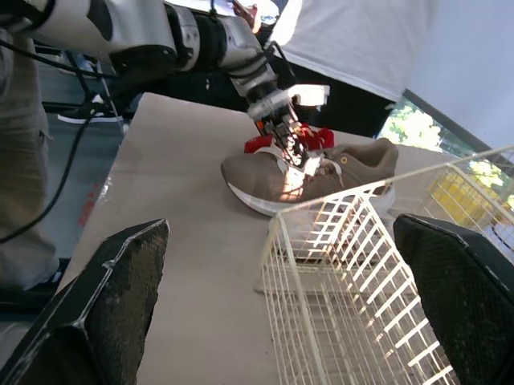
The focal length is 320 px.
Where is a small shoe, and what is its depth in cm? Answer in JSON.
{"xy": [259, 178], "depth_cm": 39.2}
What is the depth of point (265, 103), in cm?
42.0
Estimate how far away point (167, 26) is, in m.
0.312
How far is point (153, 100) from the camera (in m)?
0.607
